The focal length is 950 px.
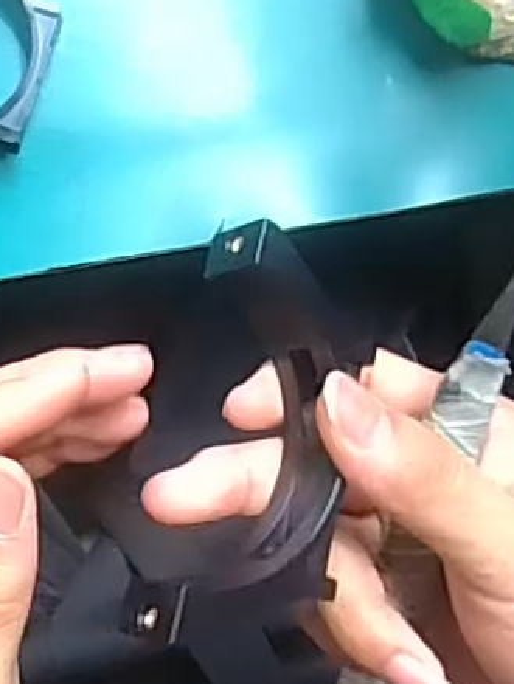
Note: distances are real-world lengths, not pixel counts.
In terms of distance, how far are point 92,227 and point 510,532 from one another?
0.235 m

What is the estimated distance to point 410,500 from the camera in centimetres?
21.5

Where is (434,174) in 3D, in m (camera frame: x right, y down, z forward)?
(0.074, -0.071, 0.408)

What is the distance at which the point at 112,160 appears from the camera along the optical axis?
398 millimetres

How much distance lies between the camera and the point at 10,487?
18.2 cm

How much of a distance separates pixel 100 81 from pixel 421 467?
0.250 metres

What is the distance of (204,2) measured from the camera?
40.4 cm

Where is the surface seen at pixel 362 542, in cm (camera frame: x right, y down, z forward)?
(2.6, 5.0, 24.8)

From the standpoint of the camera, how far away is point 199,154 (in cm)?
40.5

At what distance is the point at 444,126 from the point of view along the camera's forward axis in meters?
0.414

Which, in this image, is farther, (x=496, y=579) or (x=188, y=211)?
(x=188, y=211)

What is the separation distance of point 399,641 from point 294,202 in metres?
0.220

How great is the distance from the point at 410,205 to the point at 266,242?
0.205 m

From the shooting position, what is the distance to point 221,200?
1.329 feet

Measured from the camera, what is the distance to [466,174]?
41.0 cm

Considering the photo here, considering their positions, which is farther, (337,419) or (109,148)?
(109,148)

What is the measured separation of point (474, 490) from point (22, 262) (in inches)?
9.24

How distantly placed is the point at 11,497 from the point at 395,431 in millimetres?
86

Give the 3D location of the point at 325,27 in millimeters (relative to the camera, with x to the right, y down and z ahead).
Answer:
(29, -136, 407)

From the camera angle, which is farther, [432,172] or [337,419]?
[432,172]

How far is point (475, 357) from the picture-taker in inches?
9.18
